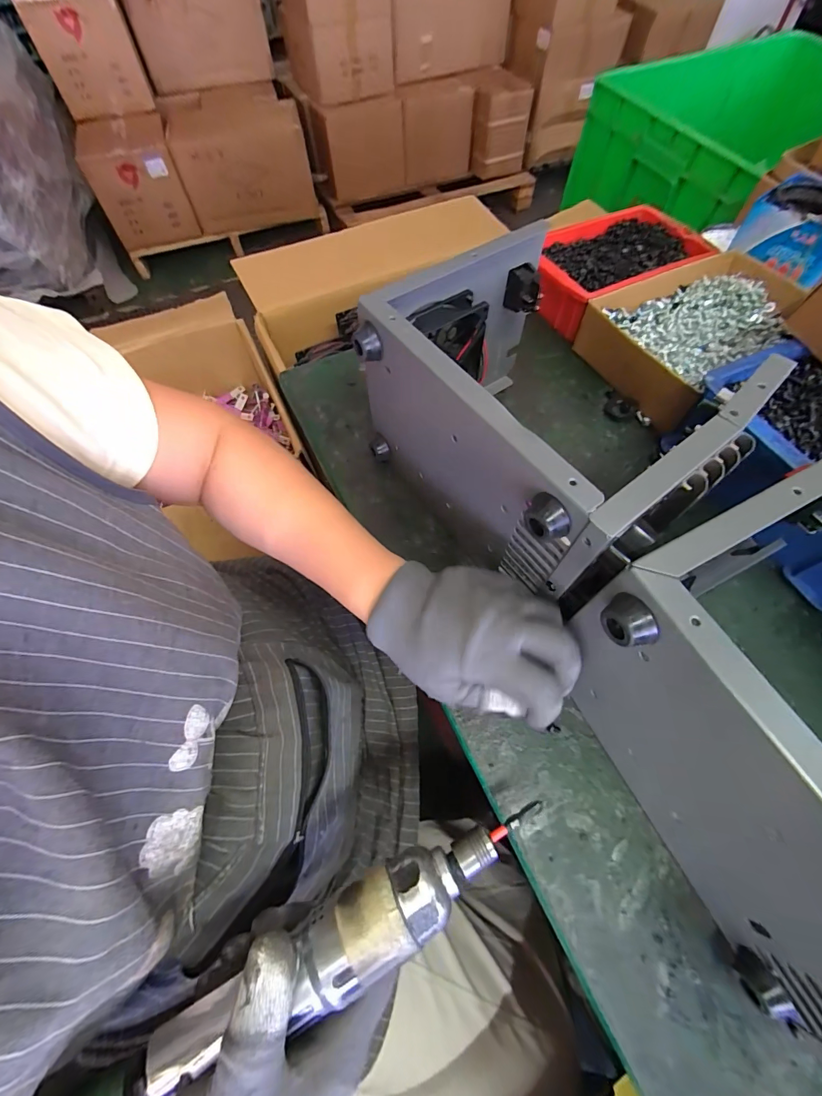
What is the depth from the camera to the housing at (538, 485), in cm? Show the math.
Edges: (363, 297), (643, 552)
Actual size parallel to the image plane ≈ 29.3 cm
Size in the image = √((643 − 363)² + (552 − 297)²) = 379 px
Focal length ≈ 400 px
Distance = focal length × actual size / size in the image = 400 × 29.3 / 379 = 30.9 cm
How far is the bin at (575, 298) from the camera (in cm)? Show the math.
Edges: (540, 316), (685, 226)
Actual size parallel to the image plane ≈ 21.0 cm
Size in the image = √((685 − 540)² + (316 − 226)²) = 171 px
Distance = focal length × actual size / size in the image = 400 × 21.0 / 171 = 49.1 cm
